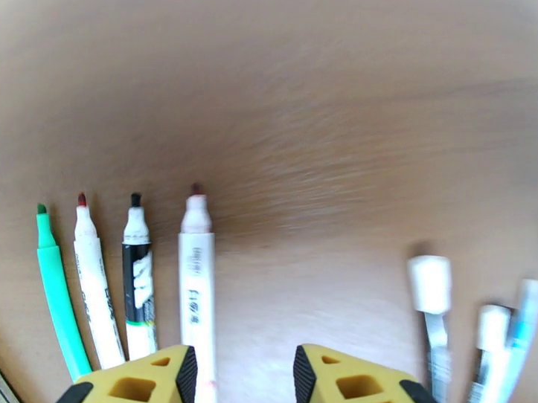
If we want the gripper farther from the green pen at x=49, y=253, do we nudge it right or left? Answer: right
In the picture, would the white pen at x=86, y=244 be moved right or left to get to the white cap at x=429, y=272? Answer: right
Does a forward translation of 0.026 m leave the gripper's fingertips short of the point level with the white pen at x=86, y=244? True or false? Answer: true
